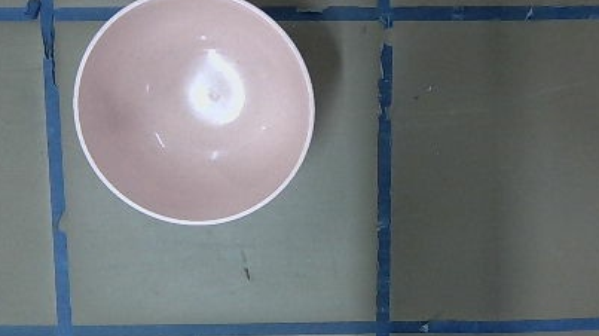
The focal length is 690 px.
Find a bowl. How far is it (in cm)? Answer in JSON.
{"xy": [192, 98], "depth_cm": 49.1}
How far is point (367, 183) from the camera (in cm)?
51.0
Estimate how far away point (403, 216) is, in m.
0.514
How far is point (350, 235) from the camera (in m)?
0.515
